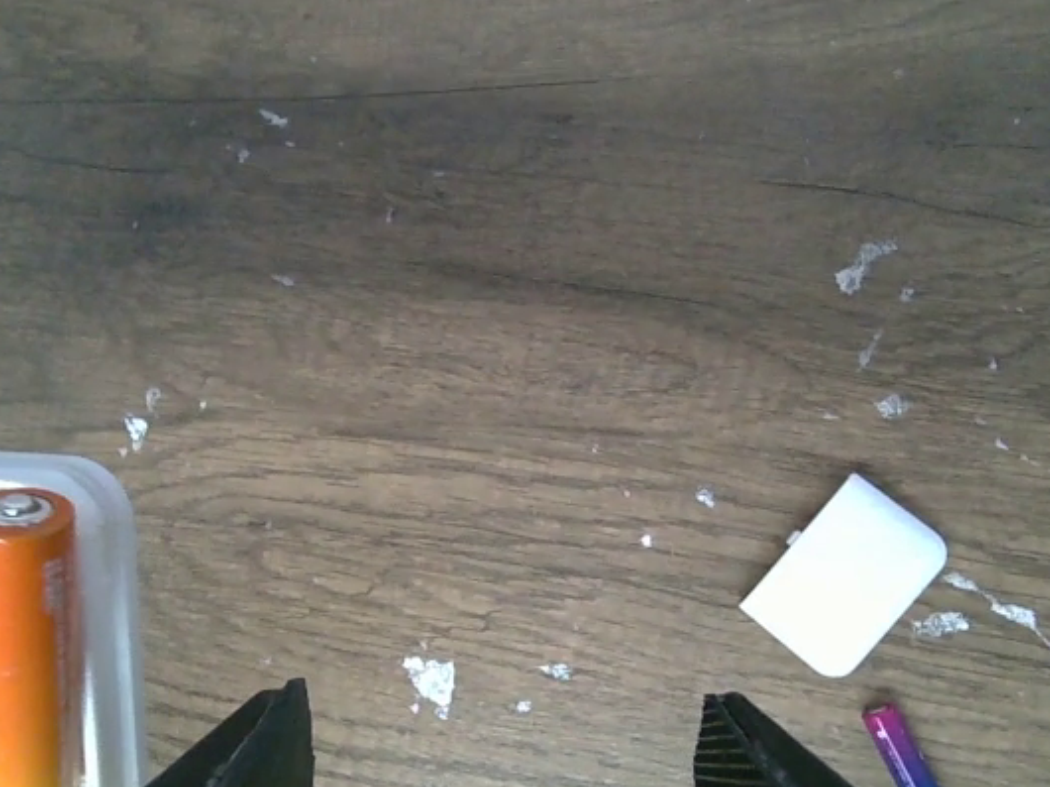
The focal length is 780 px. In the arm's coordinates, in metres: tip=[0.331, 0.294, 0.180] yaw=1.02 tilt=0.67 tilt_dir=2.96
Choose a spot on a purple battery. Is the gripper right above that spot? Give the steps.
Purple battery: pixel (886, 722)
Going straight down, the gripper lands at: (654, 657)
Gap right in the picture ≈ 0.067 m
Gap up in the picture ≈ -0.017 m
Picture right, in the arm's axes = (cos(yaw), sin(yaw)) = (cos(1.02), sin(1.02)) = (0.523, 0.852)
Picture up, in the arm's axes = (-sin(yaw), cos(yaw)) = (-0.852, 0.523)
Move = gap right × picture right + gap up × picture up = 0.067 × (0.523, 0.852) + (-0.017) × (-0.852, 0.523) = (0.050, 0.048) m
Target = tip + move = (0.331, 0.294) + (0.050, 0.048) = (0.381, 0.342) m
Length of the move = √(0.050² + 0.048²) = 0.069 m
Lined up (within 0.02 m)? 0.069 ≥ 0.02, so no
